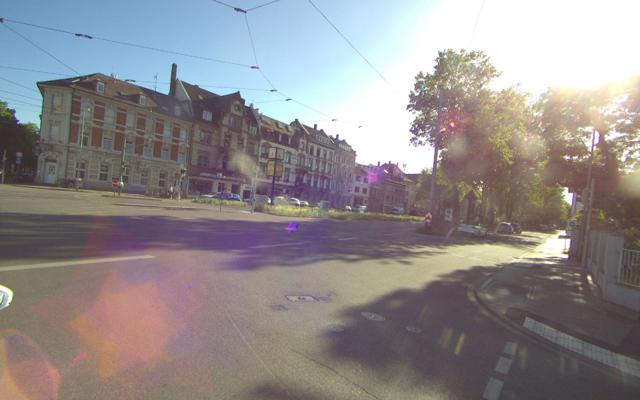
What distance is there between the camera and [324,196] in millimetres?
78619

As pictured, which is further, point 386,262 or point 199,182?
point 199,182

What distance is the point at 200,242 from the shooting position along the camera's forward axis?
9.53m

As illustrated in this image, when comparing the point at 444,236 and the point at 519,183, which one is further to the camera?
the point at 519,183

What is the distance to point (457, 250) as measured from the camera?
16.6 metres

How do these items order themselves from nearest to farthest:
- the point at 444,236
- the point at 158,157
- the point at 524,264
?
the point at 524,264 < the point at 444,236 < the point at 158,157

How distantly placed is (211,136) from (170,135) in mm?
6791

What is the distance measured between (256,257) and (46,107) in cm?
4418

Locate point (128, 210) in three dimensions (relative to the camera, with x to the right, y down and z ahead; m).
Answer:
(-9.76, 0.06, 16.66)

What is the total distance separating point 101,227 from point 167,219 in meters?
4.15

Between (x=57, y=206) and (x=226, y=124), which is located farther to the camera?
(x=226, y=124)

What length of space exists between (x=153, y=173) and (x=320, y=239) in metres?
40.5

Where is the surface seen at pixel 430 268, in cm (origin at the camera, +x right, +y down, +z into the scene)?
(330, 175, 1000)

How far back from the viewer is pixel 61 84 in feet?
126

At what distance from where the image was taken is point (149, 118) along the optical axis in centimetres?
4548

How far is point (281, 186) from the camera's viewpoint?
67.1 m

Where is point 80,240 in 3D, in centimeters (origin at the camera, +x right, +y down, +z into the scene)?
(-563, 70, 770)

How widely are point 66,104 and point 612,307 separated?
49270 millimetres

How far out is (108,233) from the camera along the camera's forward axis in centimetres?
901

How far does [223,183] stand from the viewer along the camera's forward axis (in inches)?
2223

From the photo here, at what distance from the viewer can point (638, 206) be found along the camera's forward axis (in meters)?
17.6

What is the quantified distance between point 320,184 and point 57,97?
165 feet

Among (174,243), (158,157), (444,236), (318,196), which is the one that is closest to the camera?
(174,243)
